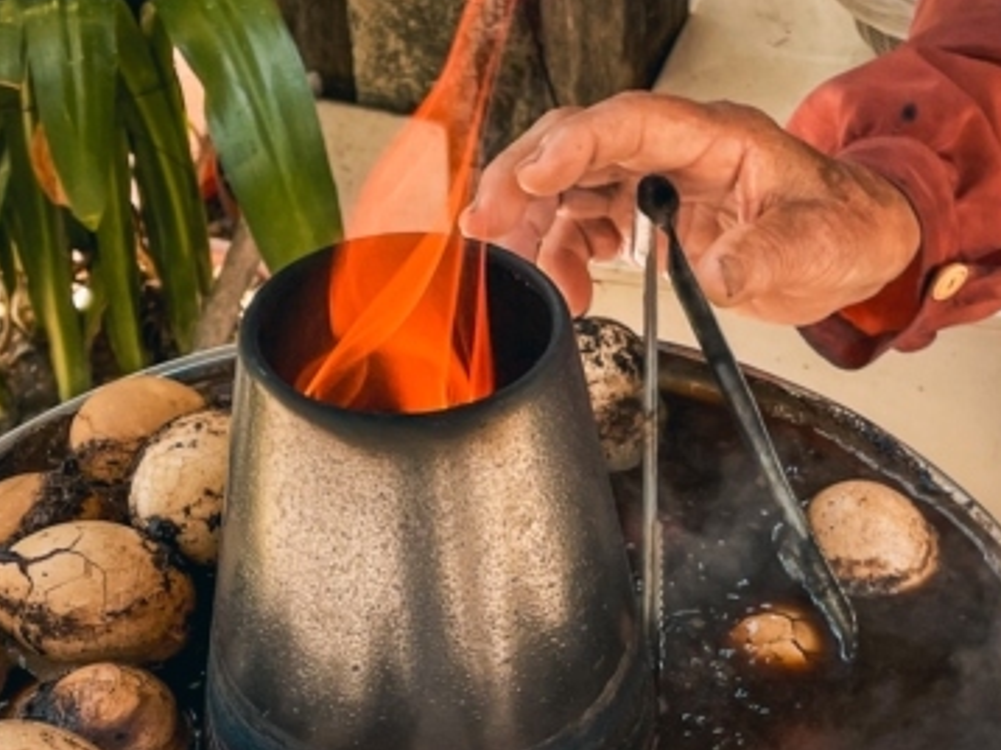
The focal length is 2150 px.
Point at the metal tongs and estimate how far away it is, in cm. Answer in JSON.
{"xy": [742, 415], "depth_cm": 55.8}
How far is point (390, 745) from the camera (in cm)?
50.7
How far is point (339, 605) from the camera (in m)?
0.491
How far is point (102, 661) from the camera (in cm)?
55.2
